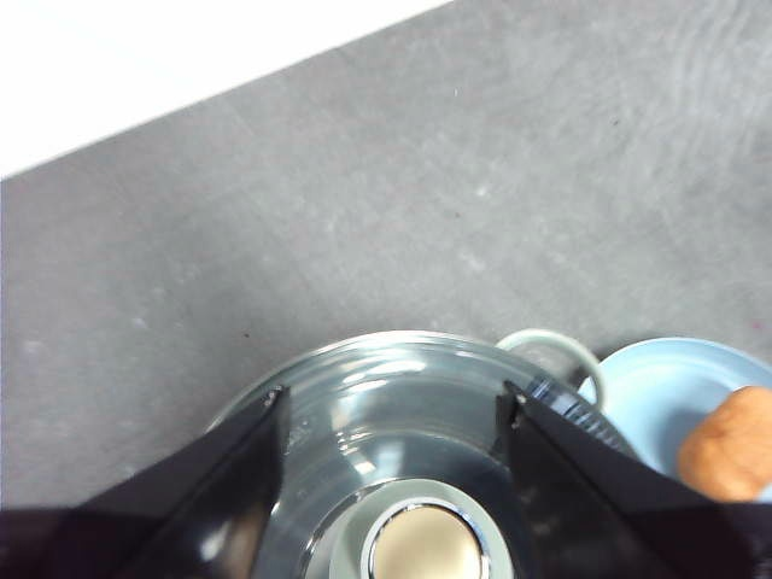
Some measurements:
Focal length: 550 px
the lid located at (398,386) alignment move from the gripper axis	right 0.002 metres / down 0.081 metres
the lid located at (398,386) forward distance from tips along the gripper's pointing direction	0.144 metres
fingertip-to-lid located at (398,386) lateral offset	right 0.002 metres
